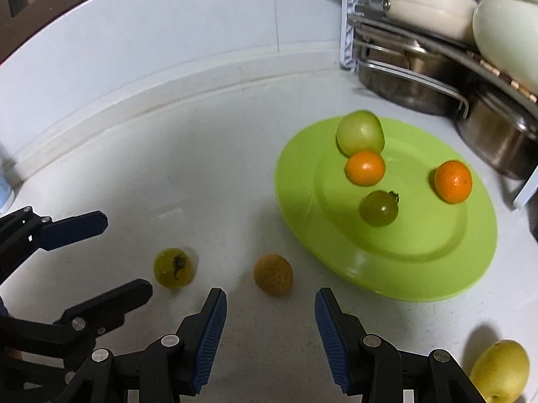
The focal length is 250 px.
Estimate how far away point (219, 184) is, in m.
0.233
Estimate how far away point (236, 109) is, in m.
0.321
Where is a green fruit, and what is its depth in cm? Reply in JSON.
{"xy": [359, 132], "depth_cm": 20.1}
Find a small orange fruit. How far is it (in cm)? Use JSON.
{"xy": [365, 166], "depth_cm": 19.4}
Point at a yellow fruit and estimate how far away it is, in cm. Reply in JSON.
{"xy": [272, 271], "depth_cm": 15.5}
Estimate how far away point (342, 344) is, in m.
0.075
